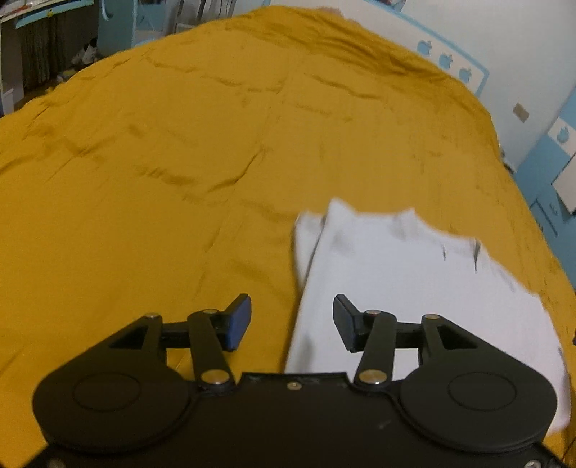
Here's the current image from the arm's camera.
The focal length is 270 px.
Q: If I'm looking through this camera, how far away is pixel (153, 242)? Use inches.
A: Around 8.5 inches.
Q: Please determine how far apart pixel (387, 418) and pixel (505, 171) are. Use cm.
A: ~134.5 centimetres
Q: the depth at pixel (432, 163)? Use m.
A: Estimated at 0.575 metres.
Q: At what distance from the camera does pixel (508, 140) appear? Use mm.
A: Pixel (508, 140) sits about 1588 millimetres away.
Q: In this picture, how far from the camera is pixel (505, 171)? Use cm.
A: Approximately 95.0 centimetres.
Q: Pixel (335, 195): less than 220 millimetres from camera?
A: no
